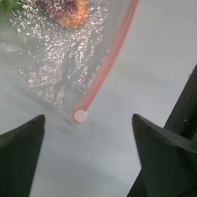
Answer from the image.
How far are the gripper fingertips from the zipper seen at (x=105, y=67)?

106 mm

